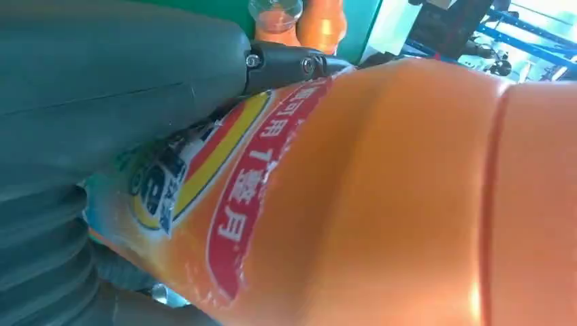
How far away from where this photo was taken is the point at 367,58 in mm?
818

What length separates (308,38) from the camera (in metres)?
0.397
